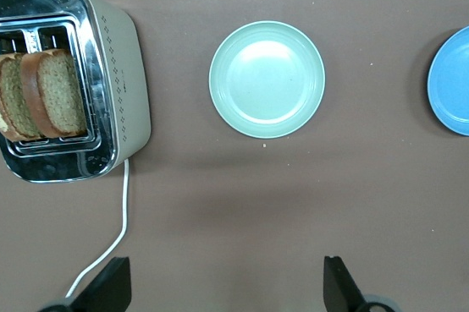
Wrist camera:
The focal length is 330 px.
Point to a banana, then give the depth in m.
I can't answer that: there isn't a banana in the photo.
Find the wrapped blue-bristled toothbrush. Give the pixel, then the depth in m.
The camera can't see the wrapped blue-bristled toothbrush from here.
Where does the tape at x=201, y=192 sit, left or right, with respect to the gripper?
No tape in view, so I can't say.
